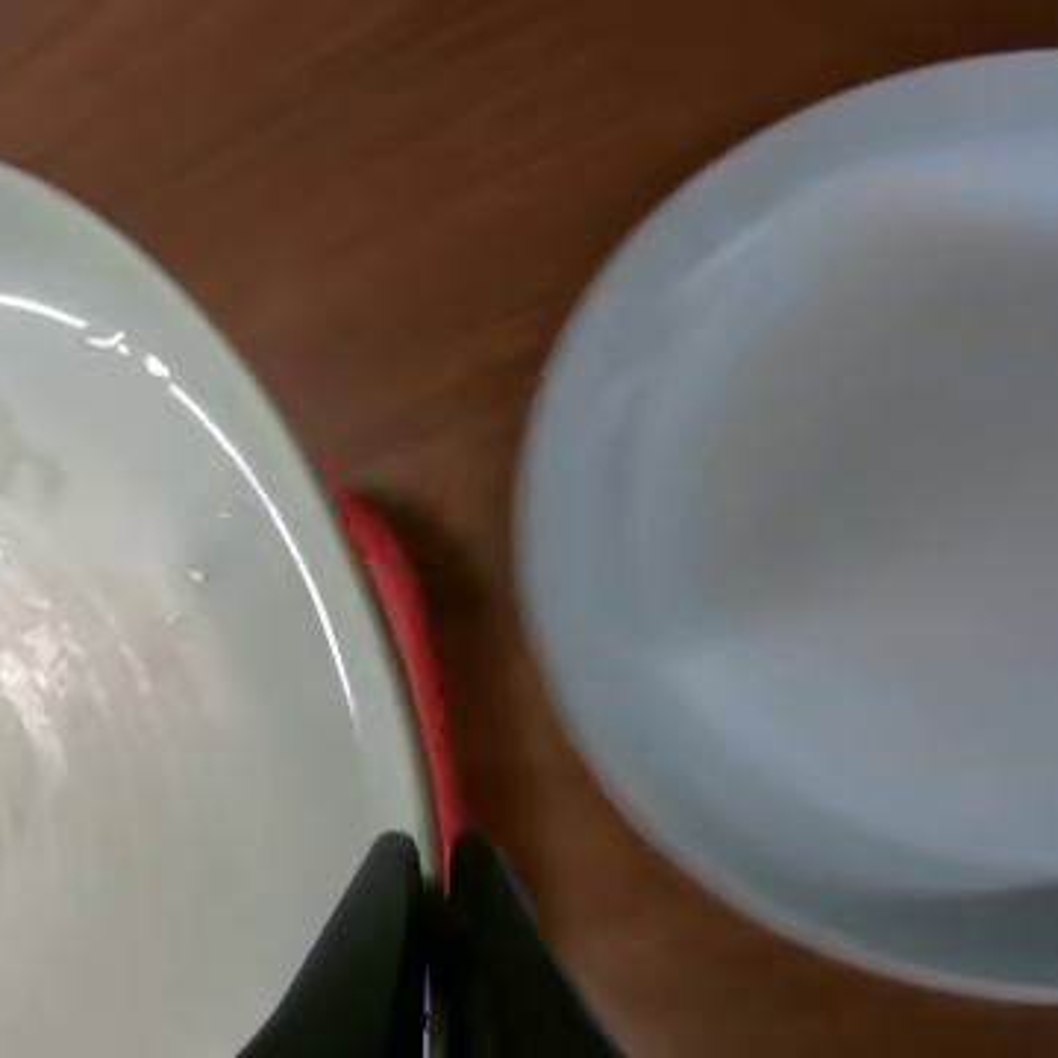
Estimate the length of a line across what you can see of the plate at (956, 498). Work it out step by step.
Real size: about 19.9 cm
Edges: (952, 66), (952, 985)
Apparent size = 985 - 66 = 919 px
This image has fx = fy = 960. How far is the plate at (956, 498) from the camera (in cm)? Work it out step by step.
Depth = focal length * real size / apparent size = 960 * 19.9 / 919 = 20.8 cm
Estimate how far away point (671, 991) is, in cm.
22.0
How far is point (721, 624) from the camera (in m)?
0.23
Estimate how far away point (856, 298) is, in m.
0.23
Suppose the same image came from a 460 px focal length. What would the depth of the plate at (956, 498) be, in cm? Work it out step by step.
Depth = focal length * real size / apparent size = 460 * 19.9 / 919 = 10.0 cm
